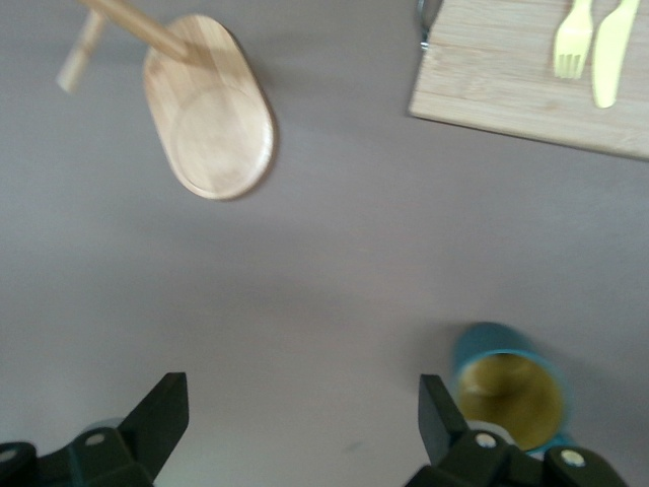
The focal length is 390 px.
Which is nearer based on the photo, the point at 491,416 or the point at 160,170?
the point at 491,416

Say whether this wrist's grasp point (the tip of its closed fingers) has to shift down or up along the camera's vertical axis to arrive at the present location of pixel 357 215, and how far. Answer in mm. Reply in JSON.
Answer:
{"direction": "up", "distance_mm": 96}

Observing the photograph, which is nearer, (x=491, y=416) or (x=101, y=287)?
(x=491, y=416)

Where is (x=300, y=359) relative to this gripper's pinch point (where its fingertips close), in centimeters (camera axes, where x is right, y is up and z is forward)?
(-2.0, -6.4, 28.0)

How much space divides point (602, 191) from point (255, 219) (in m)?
0.34

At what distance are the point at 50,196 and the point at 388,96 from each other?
0.47 meters

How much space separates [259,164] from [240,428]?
31.3cm

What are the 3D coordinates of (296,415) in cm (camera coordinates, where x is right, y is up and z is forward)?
(-3.6, -19.2, 44.9)

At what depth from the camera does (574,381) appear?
36.5 centimetres

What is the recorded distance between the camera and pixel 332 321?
1.412 ft

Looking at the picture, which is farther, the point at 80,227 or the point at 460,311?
the point at 80,227

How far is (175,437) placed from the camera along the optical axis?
14.1cm

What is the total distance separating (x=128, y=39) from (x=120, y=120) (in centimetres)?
10.0

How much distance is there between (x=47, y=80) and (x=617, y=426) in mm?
772

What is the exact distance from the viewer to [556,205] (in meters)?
0.36

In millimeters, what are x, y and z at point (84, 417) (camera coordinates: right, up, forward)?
(-339, -237, 544)

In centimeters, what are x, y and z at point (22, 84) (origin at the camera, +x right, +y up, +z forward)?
(-42.2, 22.6, 54.0)

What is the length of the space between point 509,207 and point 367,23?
234 millimetres

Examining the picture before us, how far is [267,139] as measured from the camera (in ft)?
1.40

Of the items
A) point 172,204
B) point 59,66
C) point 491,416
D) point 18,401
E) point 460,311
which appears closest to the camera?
point 491,416

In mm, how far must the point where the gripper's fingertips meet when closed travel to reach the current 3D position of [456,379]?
183

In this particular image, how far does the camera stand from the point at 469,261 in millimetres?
386

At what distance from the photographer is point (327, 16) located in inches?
16.22

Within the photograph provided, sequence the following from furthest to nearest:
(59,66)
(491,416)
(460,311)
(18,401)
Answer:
(18,401), (59,66), (460,311), (491,416)

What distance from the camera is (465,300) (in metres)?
0.39

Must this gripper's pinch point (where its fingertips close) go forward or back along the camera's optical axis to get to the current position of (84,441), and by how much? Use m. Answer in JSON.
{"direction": "back", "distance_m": 0.062}

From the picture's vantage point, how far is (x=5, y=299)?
0.57 meters
